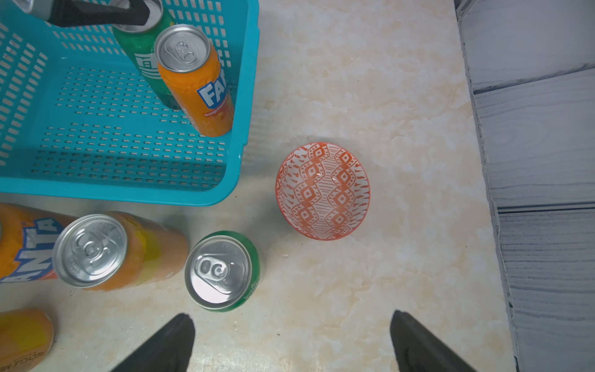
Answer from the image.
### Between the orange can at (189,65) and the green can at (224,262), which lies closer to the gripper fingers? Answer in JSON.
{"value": "green can"}

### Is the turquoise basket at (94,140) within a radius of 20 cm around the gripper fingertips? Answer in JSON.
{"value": false}

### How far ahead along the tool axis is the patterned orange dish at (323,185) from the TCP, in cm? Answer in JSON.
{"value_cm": 21.0}

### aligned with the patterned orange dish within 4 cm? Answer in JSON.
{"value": false}

